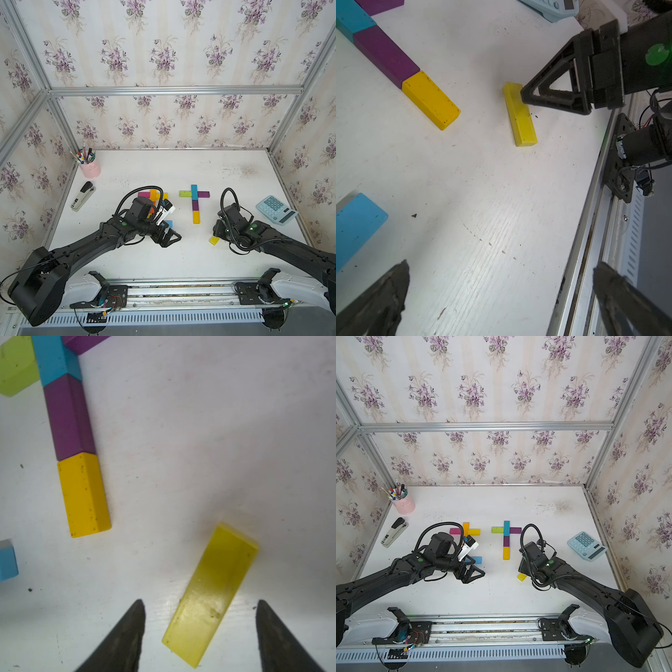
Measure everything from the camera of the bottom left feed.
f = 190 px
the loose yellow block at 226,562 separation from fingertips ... 3.4 centimeters.
